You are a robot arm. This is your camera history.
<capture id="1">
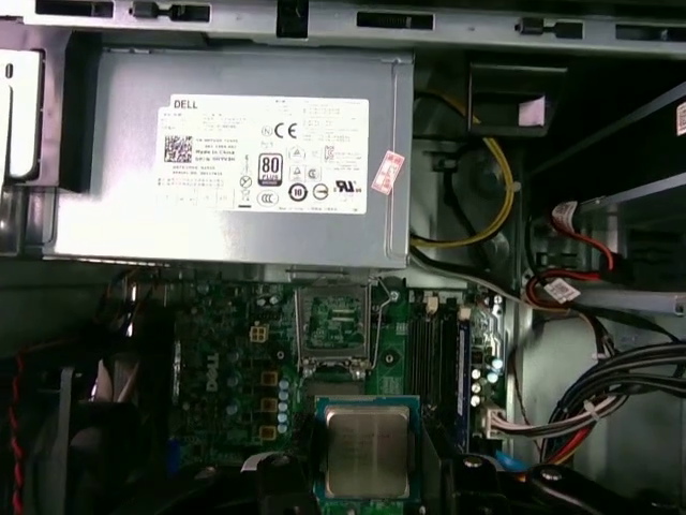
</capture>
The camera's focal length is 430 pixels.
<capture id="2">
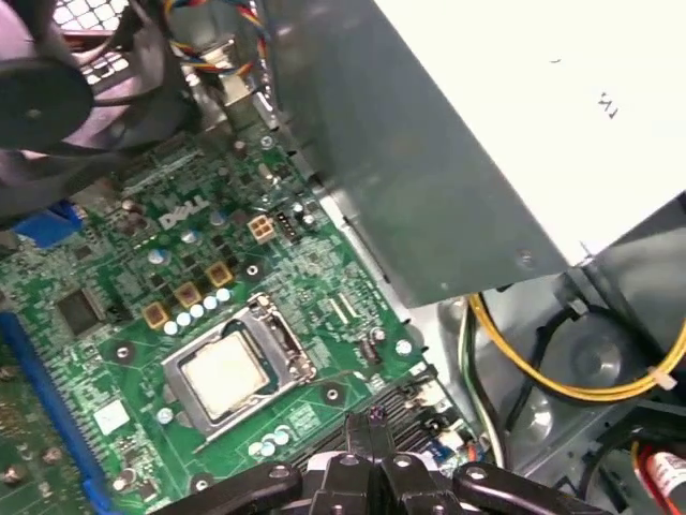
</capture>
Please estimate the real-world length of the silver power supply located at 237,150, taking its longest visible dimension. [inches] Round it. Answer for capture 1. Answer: approximately 5 inches
